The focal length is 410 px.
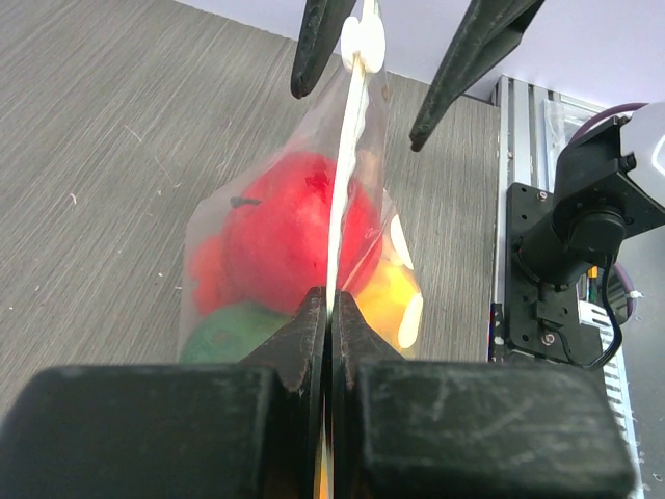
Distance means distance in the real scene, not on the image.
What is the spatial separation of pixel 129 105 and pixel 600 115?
47.5 centimetres

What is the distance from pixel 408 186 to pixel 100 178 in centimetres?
30.7

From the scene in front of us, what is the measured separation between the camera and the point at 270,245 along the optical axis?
0.179 meters

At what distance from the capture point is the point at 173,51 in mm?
485

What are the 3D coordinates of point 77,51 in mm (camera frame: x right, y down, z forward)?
(-288, -226, 456)

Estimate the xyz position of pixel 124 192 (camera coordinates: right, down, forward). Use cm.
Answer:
(-19.3, -5.4, 37.5)

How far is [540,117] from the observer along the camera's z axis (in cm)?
54.8

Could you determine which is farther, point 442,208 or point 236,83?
point 236,83

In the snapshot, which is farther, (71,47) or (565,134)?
(565,134)

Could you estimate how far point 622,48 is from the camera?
51.8 cm

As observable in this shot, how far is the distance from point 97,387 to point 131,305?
32.5 centimetres

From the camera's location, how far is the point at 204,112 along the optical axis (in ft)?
1.455

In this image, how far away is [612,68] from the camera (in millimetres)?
540

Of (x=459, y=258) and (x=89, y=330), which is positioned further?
(x=459, y=258)

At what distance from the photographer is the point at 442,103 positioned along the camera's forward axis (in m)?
0.135

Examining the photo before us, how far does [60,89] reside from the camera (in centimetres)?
42.3

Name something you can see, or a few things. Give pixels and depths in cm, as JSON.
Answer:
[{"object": "zip-top bag", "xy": [351, 146], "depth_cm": 12.3}]

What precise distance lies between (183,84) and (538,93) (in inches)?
18.90
